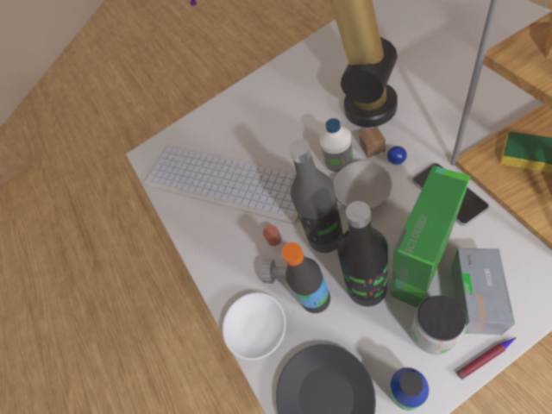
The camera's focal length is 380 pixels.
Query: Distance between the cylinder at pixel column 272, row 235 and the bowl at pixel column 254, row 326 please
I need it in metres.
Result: Going straight from the cylinder at pixel column 272, row 235 to the bowl at pixel column 254, row 326 covers 0.184 m.
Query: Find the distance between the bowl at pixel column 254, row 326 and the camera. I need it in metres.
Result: Relative to the camera, the bowl at pixel column 254, row 326 sits at a depth of 0.740 m.
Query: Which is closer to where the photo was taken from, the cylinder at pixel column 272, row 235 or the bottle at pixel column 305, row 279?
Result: The nearer to the camera, of the cylinder at pixel column 272, row 235 and the bottle at pixel column 305, row 279, is the bottle.
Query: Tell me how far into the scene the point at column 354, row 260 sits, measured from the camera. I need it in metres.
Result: The image puts the point at column 354, row 260 at a depth of 0.548 m.
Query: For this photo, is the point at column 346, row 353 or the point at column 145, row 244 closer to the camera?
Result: Comparing the point at column 346, row 353 and the point at column 145, row 244, the smaller distance from the camera belongs to the point at column 346, row 353.
